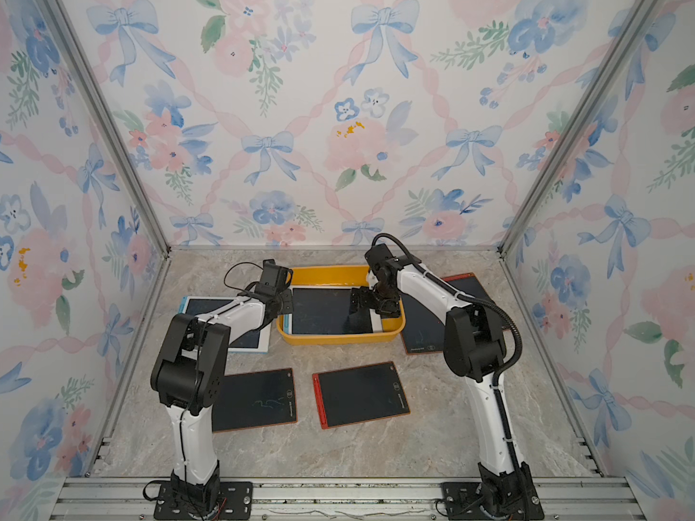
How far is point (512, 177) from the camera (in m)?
1.057
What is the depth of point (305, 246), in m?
1.256
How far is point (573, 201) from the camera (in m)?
0.961
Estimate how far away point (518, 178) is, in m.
1.057
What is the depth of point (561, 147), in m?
0.948
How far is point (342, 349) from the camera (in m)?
0.987
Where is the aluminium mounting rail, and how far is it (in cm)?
(279, 503), 76.8 cm
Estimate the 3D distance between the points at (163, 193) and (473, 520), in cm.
116.1
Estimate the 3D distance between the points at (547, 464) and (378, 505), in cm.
39.9
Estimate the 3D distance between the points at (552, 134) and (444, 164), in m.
0.277
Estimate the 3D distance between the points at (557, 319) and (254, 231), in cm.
95.5
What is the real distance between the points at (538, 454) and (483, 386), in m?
0.352
